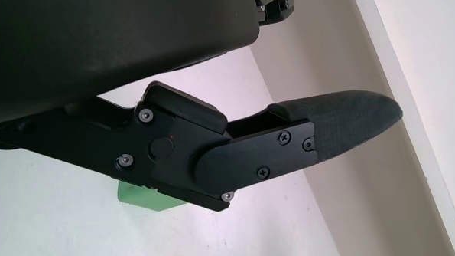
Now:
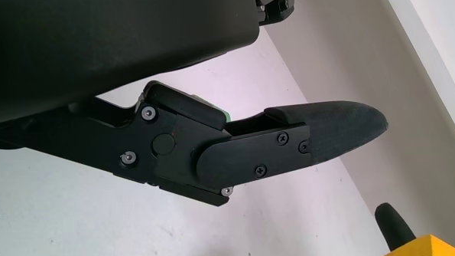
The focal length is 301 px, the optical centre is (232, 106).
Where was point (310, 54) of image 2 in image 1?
[291, 81]
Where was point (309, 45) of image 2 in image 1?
[291, 72]
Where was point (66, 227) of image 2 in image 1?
out of view
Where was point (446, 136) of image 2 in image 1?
[412, 175]
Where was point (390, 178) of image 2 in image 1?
[356, 210]
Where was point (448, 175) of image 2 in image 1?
[410, 212]
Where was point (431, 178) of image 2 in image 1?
[394, 214]
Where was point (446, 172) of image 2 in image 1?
[409, 210]
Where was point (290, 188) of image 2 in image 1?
[258, 217]
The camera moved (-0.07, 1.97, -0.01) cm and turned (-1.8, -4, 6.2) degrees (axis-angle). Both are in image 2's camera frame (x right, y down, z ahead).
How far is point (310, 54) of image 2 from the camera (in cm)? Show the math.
Same point in image 1: (291, 81)
Lens distortion: small
With the camera's turn undone = (291, 81) rotated by (1.8, 4, -6.2) degrees = (310, 63)
Disparity in y = 63 - 54 = 9 px, too small to triangulate
Depth by eye: about 60.8 cm
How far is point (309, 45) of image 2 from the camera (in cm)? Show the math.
Same point in image 1: (291, 72)
Lens distortion: small
With the camera's turn undone = (291, 72) rotated by (1.8, 4, -6.2) degrees = (309, 54)
Disparity in y = 54 - 45 = 9 px, too small to triangulate
Depth by eye: about 60.4 cm
